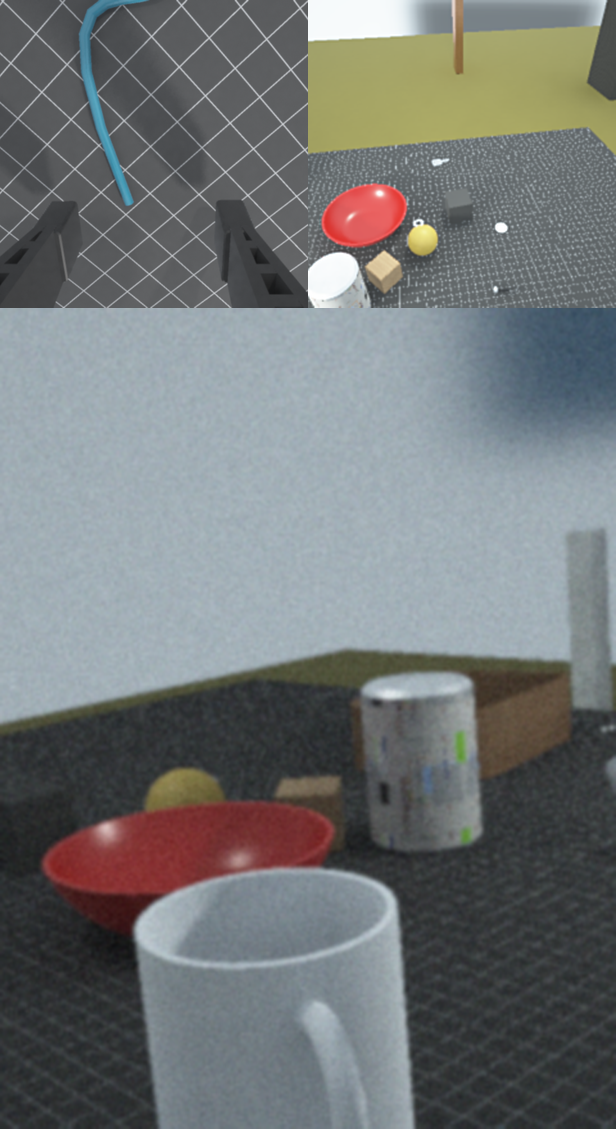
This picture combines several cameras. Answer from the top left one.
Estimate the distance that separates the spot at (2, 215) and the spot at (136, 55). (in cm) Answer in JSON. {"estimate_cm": 9.0}
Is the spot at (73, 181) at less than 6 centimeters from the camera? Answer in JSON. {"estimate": false}
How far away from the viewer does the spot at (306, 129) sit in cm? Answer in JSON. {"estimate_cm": 12.2}
